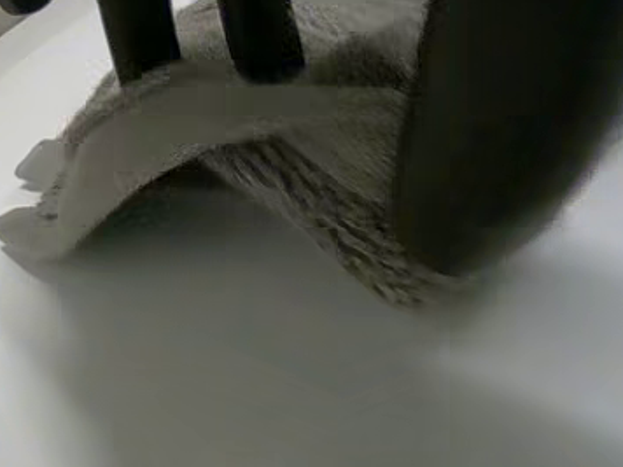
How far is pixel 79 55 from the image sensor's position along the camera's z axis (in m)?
0.38

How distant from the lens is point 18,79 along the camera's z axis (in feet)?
1.27

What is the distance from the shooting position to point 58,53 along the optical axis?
39.6 cm

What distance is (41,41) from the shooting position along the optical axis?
47.2 cm
